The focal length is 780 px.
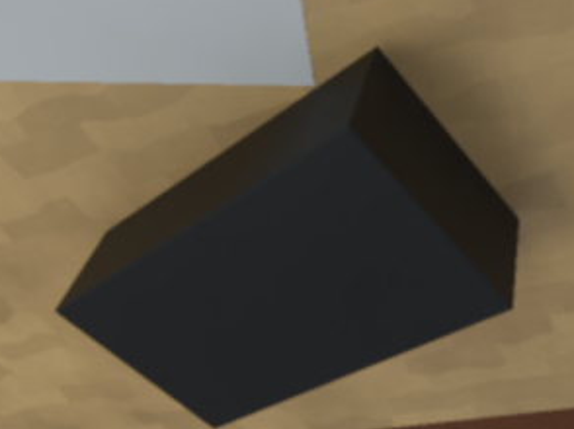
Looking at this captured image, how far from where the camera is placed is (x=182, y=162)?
269 millimetres

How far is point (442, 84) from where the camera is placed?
0.734 feet

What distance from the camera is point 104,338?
0.271m

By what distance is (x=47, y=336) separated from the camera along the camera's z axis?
35.4cm

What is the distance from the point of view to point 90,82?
258mm

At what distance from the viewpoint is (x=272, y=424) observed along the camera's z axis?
0.357 meters
